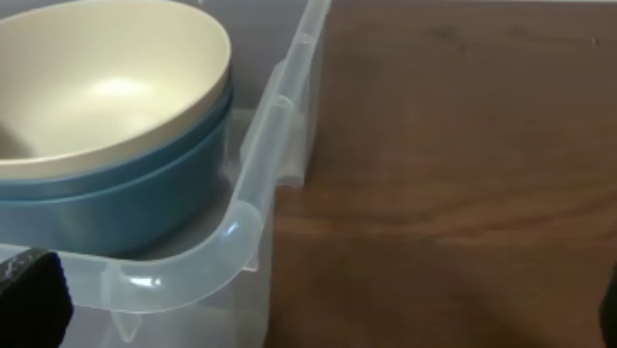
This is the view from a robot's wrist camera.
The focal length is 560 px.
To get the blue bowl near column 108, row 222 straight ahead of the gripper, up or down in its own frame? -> Shift down.
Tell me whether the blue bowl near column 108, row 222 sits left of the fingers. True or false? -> true
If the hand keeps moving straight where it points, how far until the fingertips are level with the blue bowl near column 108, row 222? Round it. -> Close to 0.14 metres.
